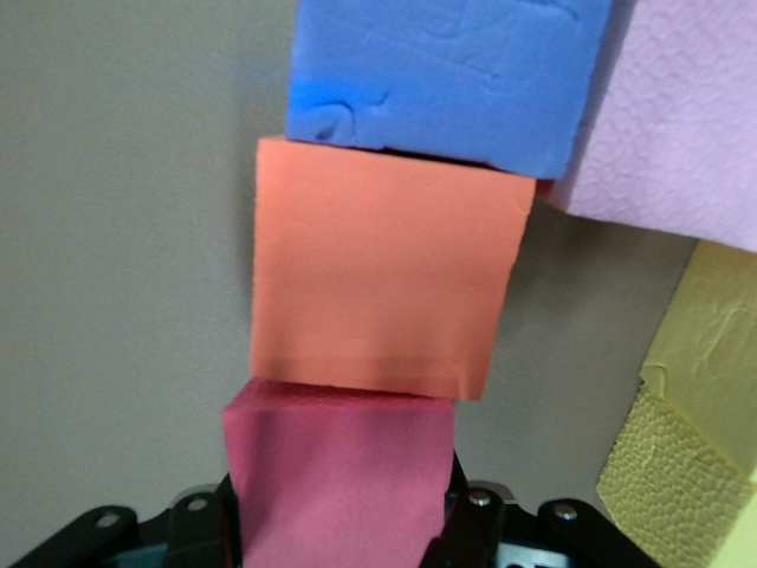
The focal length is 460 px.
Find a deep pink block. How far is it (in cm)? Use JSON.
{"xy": [340, 472], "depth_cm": 12.1}
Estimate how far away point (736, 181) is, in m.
0.097
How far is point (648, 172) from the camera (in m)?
0.096
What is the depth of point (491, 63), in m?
0.090
